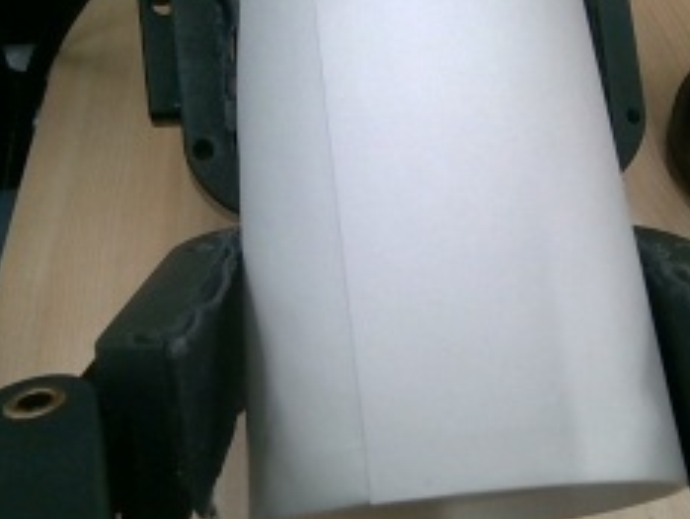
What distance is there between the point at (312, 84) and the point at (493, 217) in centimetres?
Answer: Approx. 2.7 centimeters
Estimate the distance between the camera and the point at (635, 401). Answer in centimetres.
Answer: Approx. 6.6 centimeters
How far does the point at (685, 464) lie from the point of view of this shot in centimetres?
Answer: Approx. 7.2 centimeters
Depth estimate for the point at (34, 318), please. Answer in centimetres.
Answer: Approx. 26.0 centimeters
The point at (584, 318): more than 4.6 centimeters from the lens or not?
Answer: Yes
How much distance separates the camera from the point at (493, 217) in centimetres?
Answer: Approx. 6.7 centimeters
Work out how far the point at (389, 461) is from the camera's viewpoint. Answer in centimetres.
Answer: Approx. 6.1 centimeters
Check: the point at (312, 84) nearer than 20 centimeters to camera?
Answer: Yes
